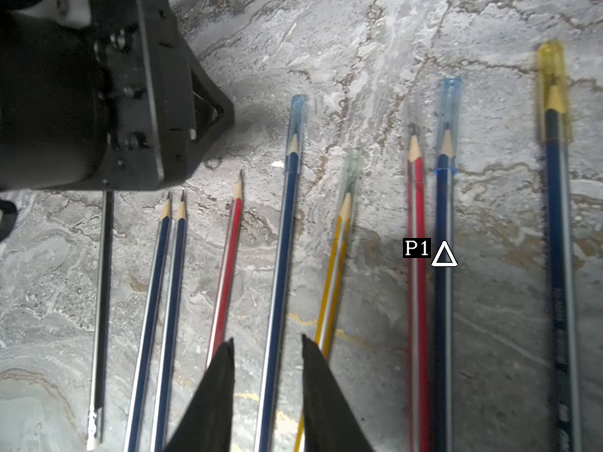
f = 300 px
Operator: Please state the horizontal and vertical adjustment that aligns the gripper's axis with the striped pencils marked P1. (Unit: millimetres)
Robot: 78 mm right / 4 mm up.
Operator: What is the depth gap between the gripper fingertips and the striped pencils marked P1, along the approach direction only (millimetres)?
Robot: About 47 mm.
